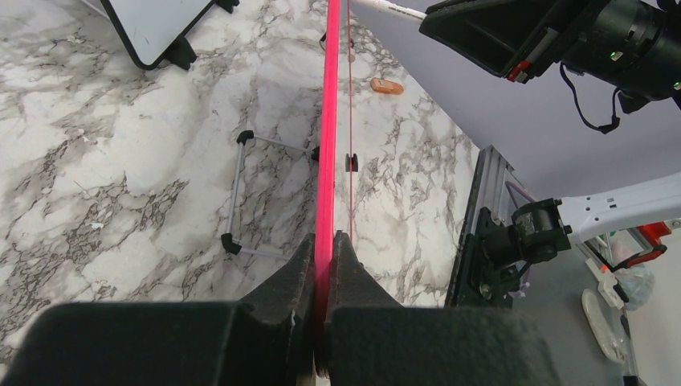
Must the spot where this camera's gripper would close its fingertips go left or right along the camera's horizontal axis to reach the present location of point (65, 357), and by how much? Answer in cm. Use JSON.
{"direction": "left", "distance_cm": 1.8}

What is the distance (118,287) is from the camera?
0.29m

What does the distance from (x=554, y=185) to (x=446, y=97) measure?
0.34 metres

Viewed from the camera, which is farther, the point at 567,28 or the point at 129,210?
the point at 129,210

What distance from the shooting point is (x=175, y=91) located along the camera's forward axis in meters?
0.40

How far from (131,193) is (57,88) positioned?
0.396 ft

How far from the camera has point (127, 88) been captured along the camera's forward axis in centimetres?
36.4

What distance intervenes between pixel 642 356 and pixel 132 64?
3.956 feet

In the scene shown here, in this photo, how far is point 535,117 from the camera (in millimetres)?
756

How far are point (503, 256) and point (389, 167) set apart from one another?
0.25 m

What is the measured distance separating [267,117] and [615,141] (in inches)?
28.48

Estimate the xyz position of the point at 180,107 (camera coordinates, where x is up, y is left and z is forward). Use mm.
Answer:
(102, 186, 393)

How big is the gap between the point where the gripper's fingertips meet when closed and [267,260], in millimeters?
247

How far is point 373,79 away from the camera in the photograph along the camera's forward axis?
653 millimetres

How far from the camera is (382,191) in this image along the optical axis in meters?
0.54

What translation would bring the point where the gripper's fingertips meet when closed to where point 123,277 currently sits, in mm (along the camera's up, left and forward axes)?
(-49, 182, 145)

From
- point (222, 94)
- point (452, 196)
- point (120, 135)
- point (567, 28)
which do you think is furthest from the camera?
point (452, 196)

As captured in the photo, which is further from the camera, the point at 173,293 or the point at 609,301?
the point at 609,301

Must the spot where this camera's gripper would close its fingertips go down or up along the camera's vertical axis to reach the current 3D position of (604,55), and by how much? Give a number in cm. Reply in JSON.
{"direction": "up", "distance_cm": 12.8}

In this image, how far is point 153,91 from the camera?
382 mm

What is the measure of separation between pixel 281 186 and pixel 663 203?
503 mm

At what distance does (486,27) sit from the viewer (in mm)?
277

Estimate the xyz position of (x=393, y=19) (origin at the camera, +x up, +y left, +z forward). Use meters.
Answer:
(0.379, -0.106, 0.738)

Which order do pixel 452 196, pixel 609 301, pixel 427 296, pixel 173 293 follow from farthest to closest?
pixel 609 301, pixel 452 196, pixel 427 296, pixel 173 293

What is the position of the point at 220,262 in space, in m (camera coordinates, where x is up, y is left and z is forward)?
(-0.065, 0.124, 0.349)

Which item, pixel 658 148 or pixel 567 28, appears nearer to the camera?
pixel 567 28

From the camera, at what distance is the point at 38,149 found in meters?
0.30
